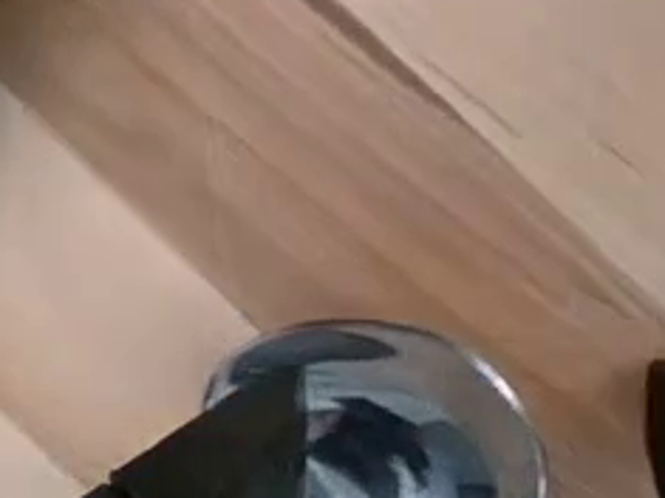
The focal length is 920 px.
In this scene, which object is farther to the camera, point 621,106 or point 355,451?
point 355,451

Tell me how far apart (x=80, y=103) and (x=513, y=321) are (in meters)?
0.067

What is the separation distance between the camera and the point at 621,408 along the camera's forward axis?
0.113 meters

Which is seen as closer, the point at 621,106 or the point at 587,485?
the point at 621,106

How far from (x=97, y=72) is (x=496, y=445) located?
73mm

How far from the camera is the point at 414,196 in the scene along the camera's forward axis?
114mm

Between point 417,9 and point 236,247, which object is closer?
point 417,9

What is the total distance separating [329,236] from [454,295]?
18 mm

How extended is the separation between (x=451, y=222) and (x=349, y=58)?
0.93 inches

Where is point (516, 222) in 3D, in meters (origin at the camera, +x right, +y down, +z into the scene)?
(0.022, -0.003, 0.110)

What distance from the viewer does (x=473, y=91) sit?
0.106 metres

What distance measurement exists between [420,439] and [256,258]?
0.034m

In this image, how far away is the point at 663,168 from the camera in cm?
10.0

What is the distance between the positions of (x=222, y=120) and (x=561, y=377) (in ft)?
0.181

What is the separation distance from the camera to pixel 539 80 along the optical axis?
102 mm

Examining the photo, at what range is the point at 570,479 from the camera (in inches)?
4.76

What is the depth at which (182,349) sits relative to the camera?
0.140 metres

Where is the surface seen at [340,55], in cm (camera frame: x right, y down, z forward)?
(0.1, -2.3, 11.1)

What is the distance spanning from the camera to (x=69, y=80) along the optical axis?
0.427 ft

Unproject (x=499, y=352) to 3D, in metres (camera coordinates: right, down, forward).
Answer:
(0.022, 0.013, 0.118)

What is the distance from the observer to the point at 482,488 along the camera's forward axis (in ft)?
0.384
